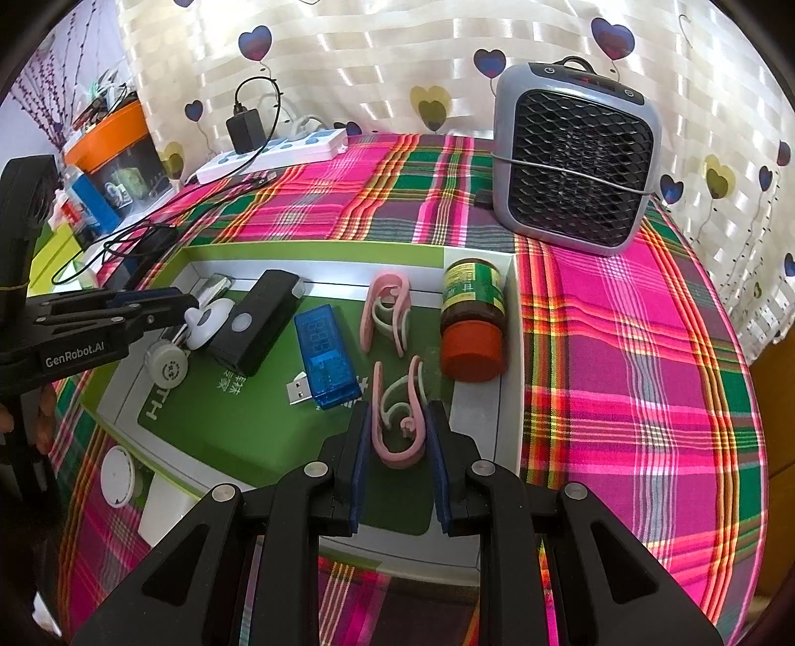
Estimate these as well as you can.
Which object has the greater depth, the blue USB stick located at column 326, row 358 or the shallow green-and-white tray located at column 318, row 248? the shallow green-and-white tray
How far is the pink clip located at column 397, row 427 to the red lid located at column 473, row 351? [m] approx. 0.046 metres
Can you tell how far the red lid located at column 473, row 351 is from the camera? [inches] approx. 4.8 inches
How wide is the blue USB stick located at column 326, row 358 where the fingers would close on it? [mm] approx. 21 millimetres
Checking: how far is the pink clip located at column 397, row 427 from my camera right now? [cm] approx. 13.0 centimetres
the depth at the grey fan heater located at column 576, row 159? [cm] approx. 14.1 centimetres
